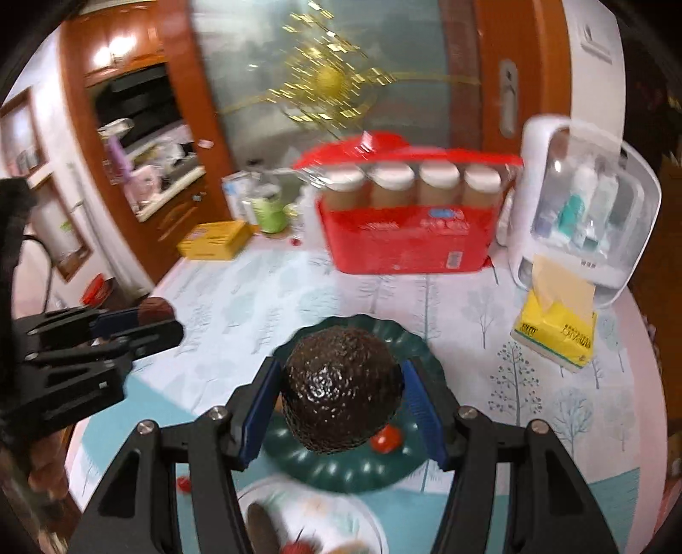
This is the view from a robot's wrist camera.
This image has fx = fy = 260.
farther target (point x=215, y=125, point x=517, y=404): Point x=215, y=125.
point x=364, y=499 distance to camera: 0.223 m.
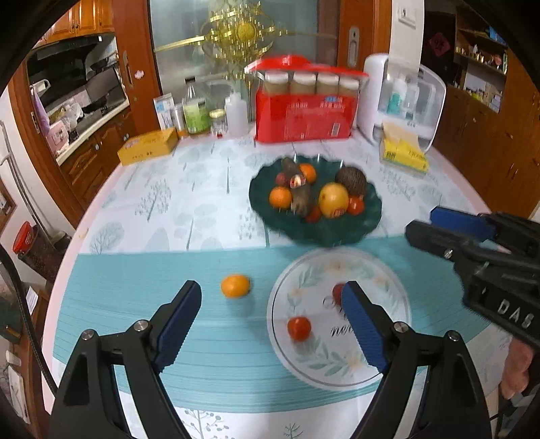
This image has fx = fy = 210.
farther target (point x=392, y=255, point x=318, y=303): Point x=392, y=255.
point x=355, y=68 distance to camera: 0.504 m.
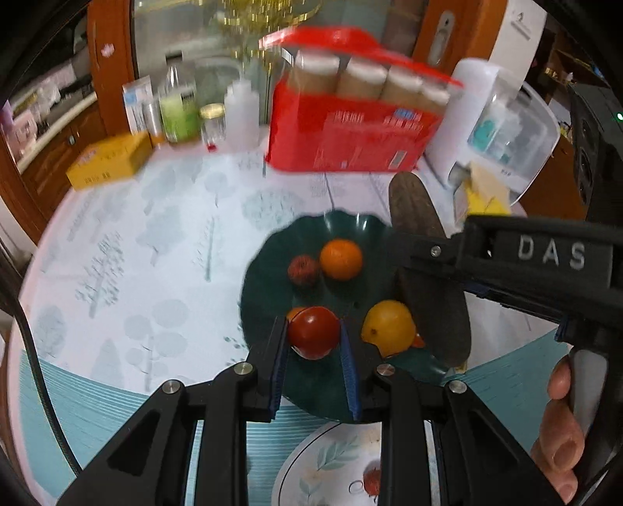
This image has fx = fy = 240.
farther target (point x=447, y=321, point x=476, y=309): Point x=476, y=309.
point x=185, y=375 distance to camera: 0.190 m.
